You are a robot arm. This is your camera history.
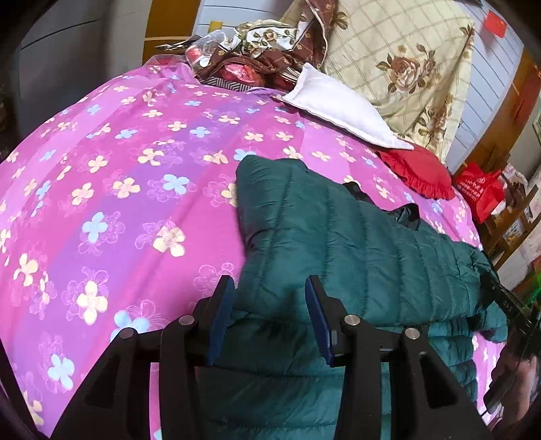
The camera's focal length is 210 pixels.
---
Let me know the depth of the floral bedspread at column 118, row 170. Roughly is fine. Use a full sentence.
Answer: The estimated depth of the floral bedspread at column 118, row 170 from the camera is 9 in.
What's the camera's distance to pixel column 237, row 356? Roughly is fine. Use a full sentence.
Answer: Seen from the camera, pixel column 237, row 356 lies at a depth of 5 in.
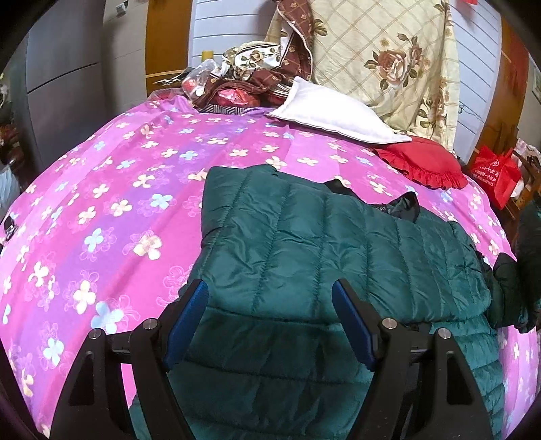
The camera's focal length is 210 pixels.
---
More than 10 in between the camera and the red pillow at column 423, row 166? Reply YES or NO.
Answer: YES
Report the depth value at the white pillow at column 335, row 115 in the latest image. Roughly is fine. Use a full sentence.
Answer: The white pillow at column 335, row 115 in the latest image sits 21 in from the camera.
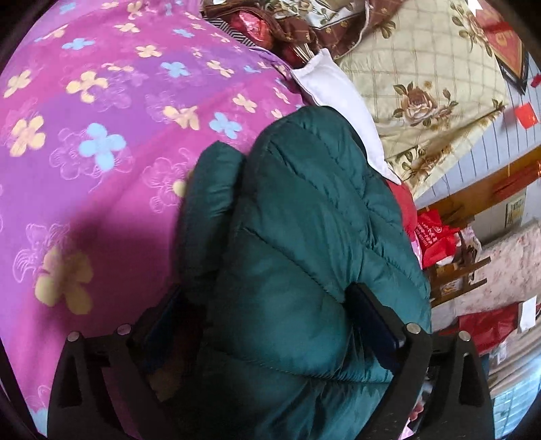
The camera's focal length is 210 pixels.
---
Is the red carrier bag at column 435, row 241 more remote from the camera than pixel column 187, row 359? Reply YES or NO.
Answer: YES
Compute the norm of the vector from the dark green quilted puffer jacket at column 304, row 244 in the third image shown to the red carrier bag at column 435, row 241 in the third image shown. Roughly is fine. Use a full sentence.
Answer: distance from the dark green quilted puffer jacket at column 304, row 244 in the third image shown to the red carrier bag at column 435, row 241 in the third image shown is roughly 52 in
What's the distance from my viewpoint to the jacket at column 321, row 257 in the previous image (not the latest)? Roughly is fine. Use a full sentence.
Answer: The distance from the camera to the jacket at column 321, row 257 in the previous image (not the latest) is 7 in.
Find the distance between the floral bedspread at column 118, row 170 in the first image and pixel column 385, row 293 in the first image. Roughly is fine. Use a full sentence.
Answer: The real-world distance between the floral bedspread at column 118, row 170 in the first image and pixel column 385, row 293 in the first image is approximately 15 in.
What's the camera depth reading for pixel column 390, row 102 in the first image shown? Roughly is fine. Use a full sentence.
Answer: Pixel column 390, row 102 in the first image shown is at a depth of 26 in.
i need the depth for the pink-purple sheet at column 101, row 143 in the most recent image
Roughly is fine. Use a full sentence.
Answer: As far as I can tell, the pink-purple sheet at column 101, row 143 in the most recent image is 4 in from the camera.
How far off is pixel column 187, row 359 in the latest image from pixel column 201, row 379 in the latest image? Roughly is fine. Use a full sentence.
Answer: The vector from pixel column 201, row 379 in the latest image to pixel column 187, row 359 in the latest image has a length of 2 in.
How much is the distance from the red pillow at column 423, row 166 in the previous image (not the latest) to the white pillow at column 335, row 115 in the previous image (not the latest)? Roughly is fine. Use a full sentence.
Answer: As the crow flies, the red pillow at column 423, row 166 in the previous image (not the latest) to the white pillow at column 335, row 115 in the previous image (not the latest) is 12 in.
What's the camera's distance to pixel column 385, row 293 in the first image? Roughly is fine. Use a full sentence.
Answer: In camera coordinates, pixel column 385, row 293 in the first image has a depth of 7 in.
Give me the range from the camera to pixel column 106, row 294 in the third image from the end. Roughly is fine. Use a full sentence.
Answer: Pixel column 106, row 294 in the third image from the end lies at roughly 6 in from the camera.
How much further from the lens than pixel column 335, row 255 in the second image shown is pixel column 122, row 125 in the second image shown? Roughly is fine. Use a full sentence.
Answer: With pixel column 335, row 255 in the second image shown set to zero depth, pixel column 122, row 125 in the second image shown sits at 10 in.
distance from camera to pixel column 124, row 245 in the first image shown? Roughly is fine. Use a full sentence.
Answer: Pixel column 124, row 245 in the first image shown appears at a camera distance of 7 in.
